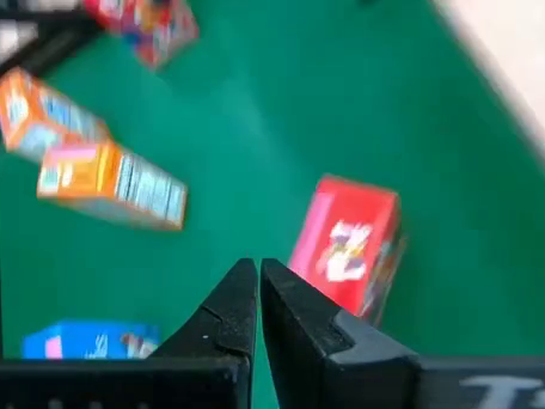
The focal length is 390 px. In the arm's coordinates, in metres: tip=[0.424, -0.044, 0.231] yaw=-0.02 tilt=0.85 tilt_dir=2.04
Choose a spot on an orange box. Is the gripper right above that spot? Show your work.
Orange box: at (44, 121)
Where the gripper would land: (381, 333)
Offset right in the image ≈ -0.264 m
Offset up in the image ≈ 0.197 m
Image right, in the arm's axes = (cos(yaw), sin(yaw)) = (cos(-0.02), sin(-0.02)) = (1.000, -0.020)
Image up, in the arm's axes = (-sin(yaw), cos(yaw)) = (0.020, 1.000)
Move = offset right × image right + offset up × image up = -0.264 × (1.000, -0.020) + 0.197 × (0.020, 1.000) = (-0.260, 0.202) m
New position = tip + move = (0.424, -0.044) + (-0.260, 0.202) = (0.164, 0.158) m
Length of the move = √((-0.260)² + 0.202²) = 0.329 m
Lined up (within 0.02 m)? 0.329 ≥ 0.02, so no
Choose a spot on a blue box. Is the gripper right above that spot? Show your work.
Blue box: at (74, 340)
Where the gripper would land: (381, 333)
Offset right in the image ≈ -0.196 m
Offset up in the image ≈ -0.006 m
Image right, in the arm's axes = (cos(yaw), sin(yaw)) = (cos(-0.02), sin(-0.02)) = (1.000, -0.020)
Image up, in the arm's axes = (-sin(yaw), cos(yaw)) = (0.020, 1.000)
Move = offset right × image right + offset up × image up = -0.196 × (1.000, -0.020) + (-0.006) × (0.020, 1.000) = (-0.196, -0.002) m
New position = tip + move = (0.424, -0.044) + (-0.196, -0.002) = (0.228, -0.046) m
Length of the move = √((-0.196)² + (-0.002)²) = 0.196 m
Lined up (within 0.02 m)? 0.196 ≥ 0.02, so no
